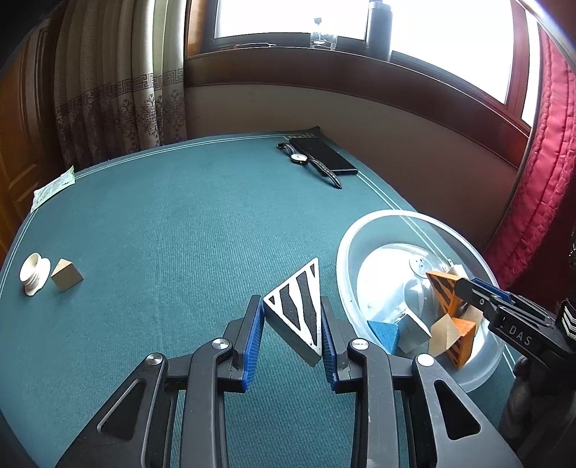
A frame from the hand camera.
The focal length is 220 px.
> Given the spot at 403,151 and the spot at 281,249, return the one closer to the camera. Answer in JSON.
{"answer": "spot at 281,249"}
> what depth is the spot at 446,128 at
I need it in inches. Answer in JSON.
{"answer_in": 15.6}
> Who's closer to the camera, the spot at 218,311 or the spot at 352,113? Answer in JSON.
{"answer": "spot at 218,311"}
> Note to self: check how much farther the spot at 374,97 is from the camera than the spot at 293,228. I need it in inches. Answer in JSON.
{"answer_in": 6.2}
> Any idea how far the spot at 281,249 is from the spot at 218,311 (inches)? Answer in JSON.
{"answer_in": 3.7}
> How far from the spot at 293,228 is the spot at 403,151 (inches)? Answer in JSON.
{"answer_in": 16.9}
